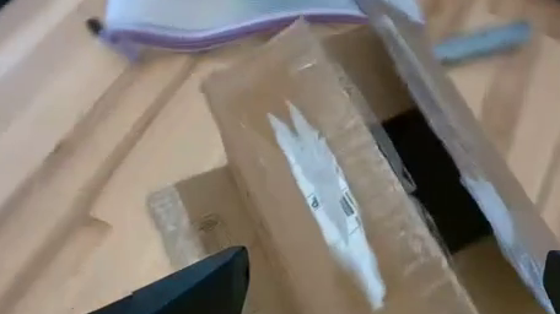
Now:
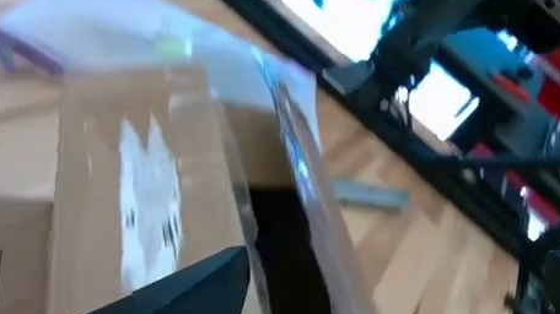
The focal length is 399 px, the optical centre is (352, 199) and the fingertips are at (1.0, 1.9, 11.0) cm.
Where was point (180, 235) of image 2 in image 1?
[354, 203]
